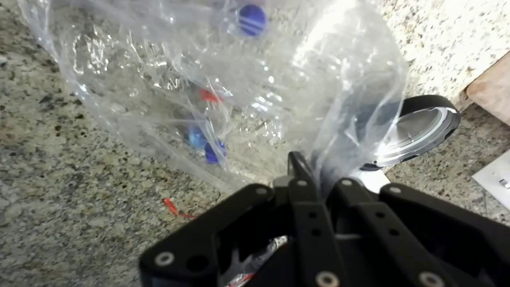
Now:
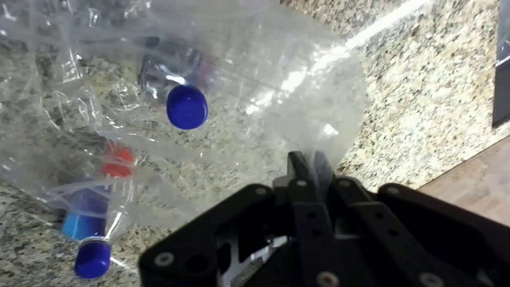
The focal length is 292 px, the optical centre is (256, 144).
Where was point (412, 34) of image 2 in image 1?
out of view
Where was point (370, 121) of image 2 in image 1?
[411, 14]
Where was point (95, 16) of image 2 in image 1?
out of view
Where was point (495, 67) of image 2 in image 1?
out of view
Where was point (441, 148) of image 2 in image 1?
[498, 24]
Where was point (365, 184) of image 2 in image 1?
[421, 79]
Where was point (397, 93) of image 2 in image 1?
out of view
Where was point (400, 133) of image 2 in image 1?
[446, 19]
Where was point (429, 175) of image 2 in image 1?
[490, 56]
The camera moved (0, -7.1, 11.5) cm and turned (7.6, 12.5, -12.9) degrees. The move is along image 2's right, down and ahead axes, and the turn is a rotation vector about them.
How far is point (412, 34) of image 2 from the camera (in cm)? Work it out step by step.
In image 1: out of view, so can't triangulate
Estimated depth: about 44.5 cm
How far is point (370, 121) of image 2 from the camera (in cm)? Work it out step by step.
In image 1: (411, 14)
Lens distortion: small
Without the rotation = (411, 14) rotated by (-7.6, -12.5, 12.9) degrees = (350, 93)
Parallax in y = 93 - 121 = -28 px
Pixels from centre = 93 - 144 = -51 px
Depth = (focal length * move down - pixels from centre * move ahead) / parallax = (292 * (-7.1) - (-51) * 11.5) / (-28) = (-2073.2 - (-586.5)) / (-28) = -1486.7 / (-28) = 53.1 cm
